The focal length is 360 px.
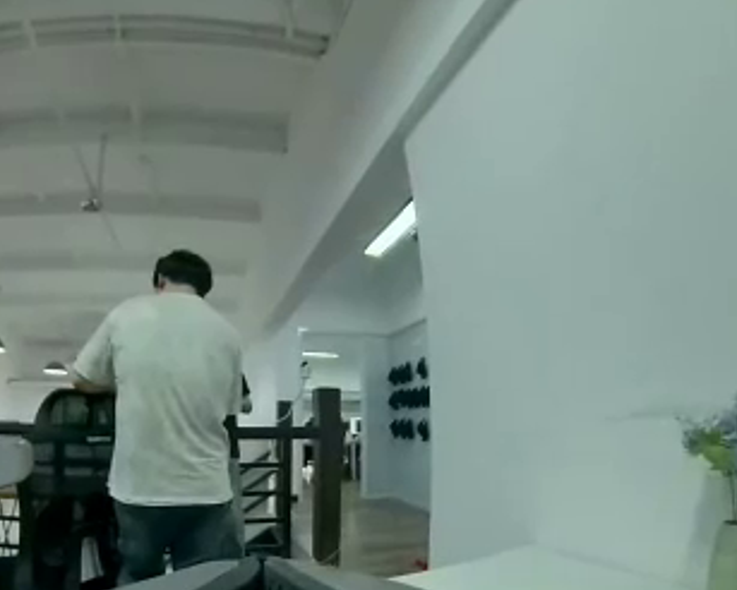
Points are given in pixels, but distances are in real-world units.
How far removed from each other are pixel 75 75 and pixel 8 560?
312.4 cm

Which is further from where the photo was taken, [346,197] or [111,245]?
[111,245]

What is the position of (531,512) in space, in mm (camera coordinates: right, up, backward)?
(396, -461, -728)

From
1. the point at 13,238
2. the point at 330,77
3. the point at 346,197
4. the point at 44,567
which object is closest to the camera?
the point at 44,567

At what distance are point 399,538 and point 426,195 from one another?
2.90m

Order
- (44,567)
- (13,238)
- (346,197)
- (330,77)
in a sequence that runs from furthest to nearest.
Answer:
(13,238)
(330,77)
(346,197)
(44,567)

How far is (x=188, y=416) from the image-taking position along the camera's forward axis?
2.822 feet

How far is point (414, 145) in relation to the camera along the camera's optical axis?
1429mm

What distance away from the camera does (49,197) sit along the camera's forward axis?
294.3 cm

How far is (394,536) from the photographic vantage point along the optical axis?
2.88 m

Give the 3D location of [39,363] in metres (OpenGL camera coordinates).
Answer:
(-4.561, -0.744, -3.701)

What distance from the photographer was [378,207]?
1978mm

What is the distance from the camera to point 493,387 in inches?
36.67

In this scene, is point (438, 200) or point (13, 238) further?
point (13, 238)

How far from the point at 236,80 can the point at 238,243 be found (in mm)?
2244

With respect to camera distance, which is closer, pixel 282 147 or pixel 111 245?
pixel 282 147

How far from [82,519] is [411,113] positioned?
1819 millimetres

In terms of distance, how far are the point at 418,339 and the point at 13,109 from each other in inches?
182.87

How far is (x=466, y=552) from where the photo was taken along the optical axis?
33.70 inches

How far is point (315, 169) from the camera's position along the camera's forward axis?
7.877 feet

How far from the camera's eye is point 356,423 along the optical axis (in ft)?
15.65

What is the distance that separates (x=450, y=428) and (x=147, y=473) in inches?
34.89

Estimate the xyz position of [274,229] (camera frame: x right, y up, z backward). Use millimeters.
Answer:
(-859, 645, -3417)
